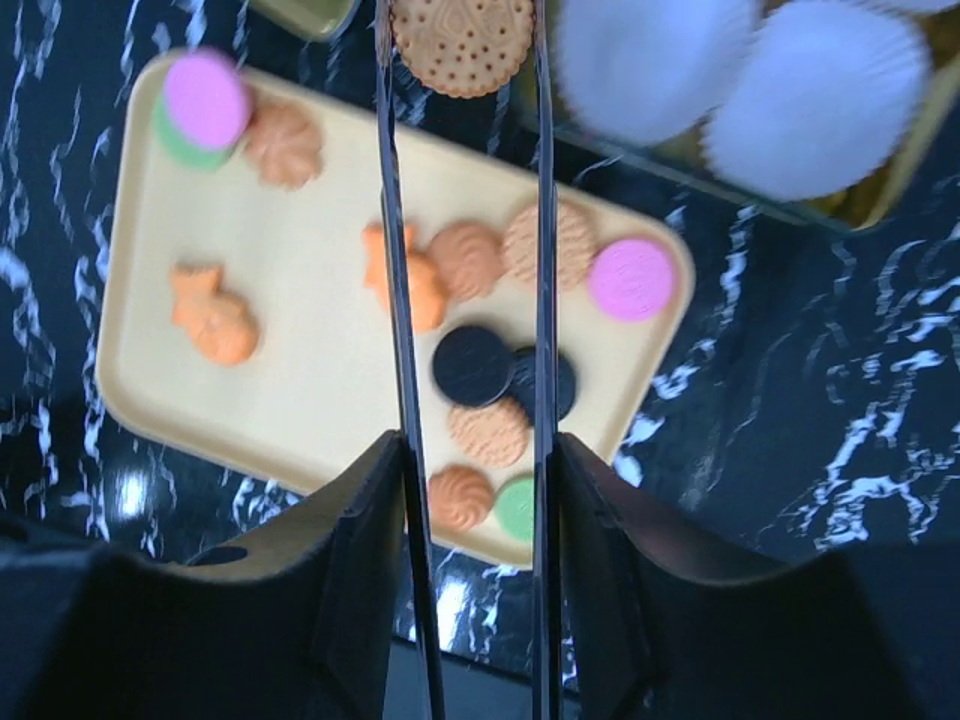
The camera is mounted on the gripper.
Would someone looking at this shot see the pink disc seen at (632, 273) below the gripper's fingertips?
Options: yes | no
no
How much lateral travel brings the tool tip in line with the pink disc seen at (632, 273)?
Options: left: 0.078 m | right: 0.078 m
right: 0.078 m
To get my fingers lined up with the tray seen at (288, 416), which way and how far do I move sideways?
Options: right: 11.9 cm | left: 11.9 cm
left: 11.9 cm
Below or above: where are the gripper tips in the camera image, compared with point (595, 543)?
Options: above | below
above
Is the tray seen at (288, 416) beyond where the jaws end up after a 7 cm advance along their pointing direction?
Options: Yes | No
Yes
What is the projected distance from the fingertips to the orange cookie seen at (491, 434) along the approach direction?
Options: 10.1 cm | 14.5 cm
10.1 cm
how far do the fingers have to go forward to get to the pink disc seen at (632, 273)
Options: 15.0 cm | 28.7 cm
15.0 cm
